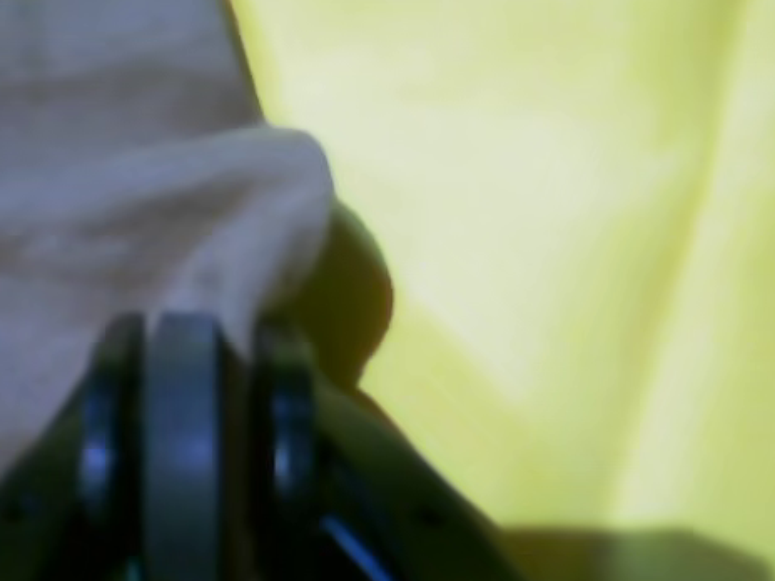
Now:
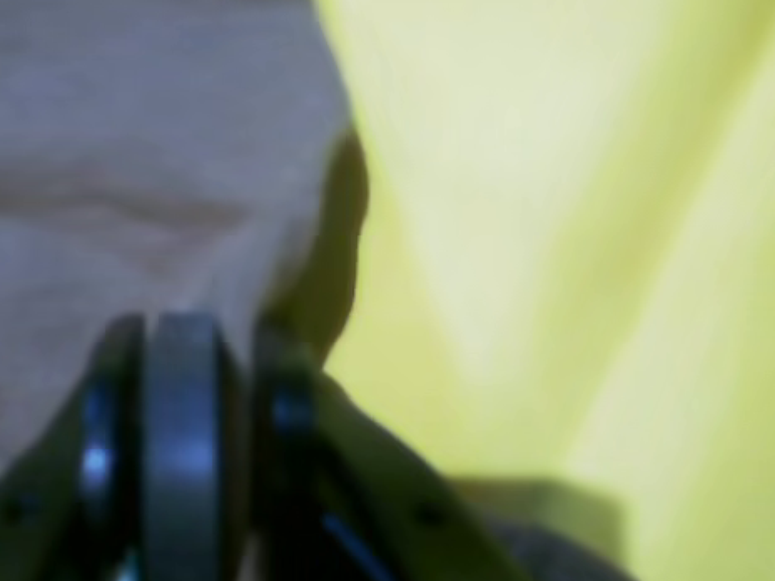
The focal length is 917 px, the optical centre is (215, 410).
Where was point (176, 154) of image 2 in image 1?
out of view
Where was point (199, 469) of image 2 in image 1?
moved
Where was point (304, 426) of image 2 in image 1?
on the gripper
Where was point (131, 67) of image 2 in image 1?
out of view
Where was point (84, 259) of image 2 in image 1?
out of view
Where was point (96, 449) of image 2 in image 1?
on the gripper
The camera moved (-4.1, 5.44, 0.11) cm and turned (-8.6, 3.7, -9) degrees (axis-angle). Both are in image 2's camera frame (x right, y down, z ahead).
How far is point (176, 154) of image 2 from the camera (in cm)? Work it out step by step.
Same point in image 1: out of view, so can't triangulate
Depth by eye ~ 12.9 cm
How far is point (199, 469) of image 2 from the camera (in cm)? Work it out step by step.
Same point in image 1: it moved, so can't triangulate
Depth by eye ~ 8.9 cm
